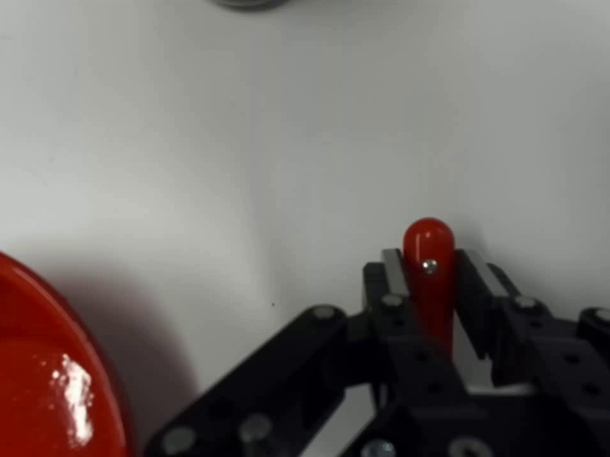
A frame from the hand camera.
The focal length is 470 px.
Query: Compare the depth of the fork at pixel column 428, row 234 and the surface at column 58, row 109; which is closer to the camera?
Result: the fork at pixel column 428, row 234
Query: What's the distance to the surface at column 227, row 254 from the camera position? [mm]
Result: 197 mm
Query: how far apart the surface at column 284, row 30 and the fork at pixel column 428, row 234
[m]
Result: 0.114 m
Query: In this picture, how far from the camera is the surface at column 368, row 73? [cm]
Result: 19.6 cm
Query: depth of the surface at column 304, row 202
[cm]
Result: 19.3 cm
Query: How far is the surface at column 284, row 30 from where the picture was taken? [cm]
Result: 20.6 cm
